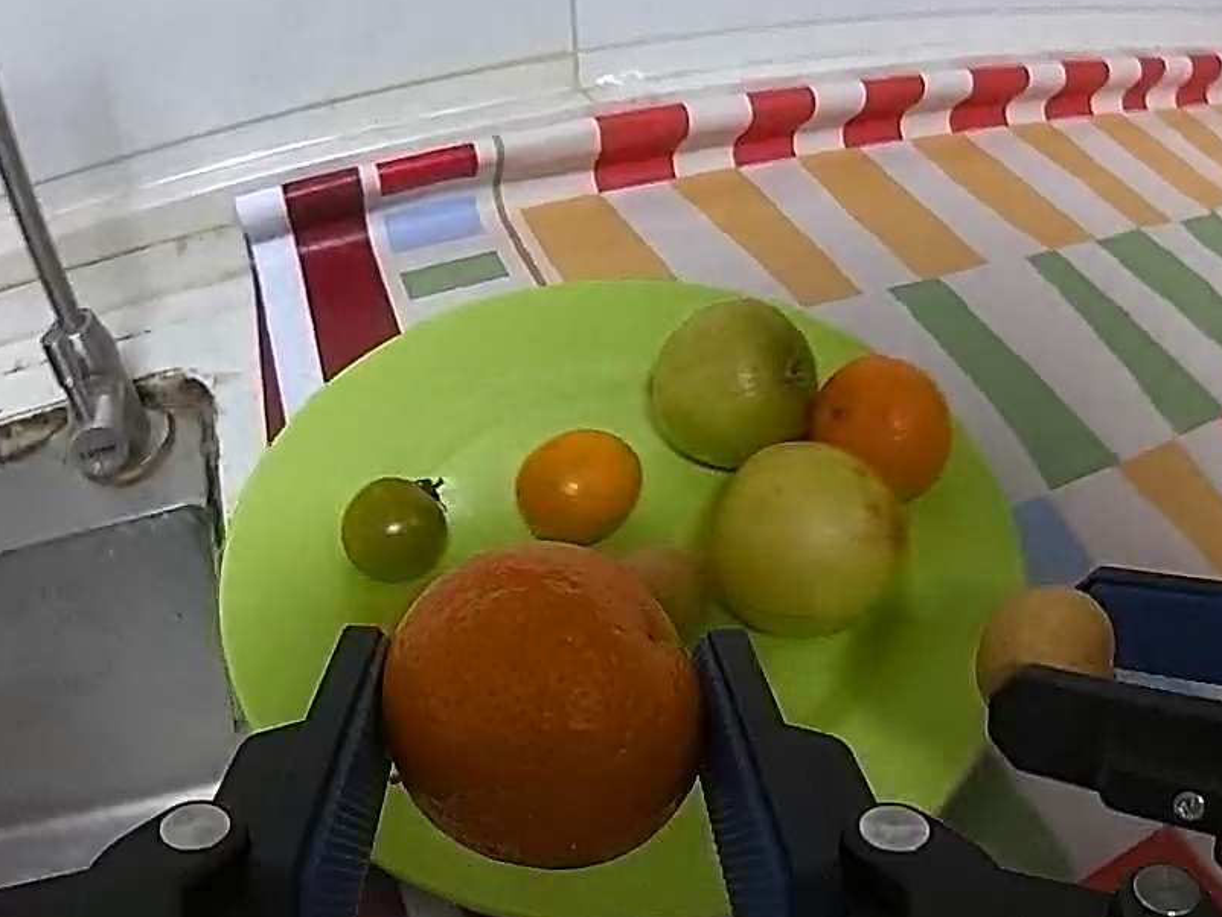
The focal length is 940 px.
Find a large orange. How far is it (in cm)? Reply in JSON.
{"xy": [540, 689], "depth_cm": 9.6}
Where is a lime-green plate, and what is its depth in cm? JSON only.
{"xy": [456, 401], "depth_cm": 30.5}
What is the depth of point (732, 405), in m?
0.257
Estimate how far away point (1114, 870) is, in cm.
18.0
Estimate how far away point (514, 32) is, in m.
0.380
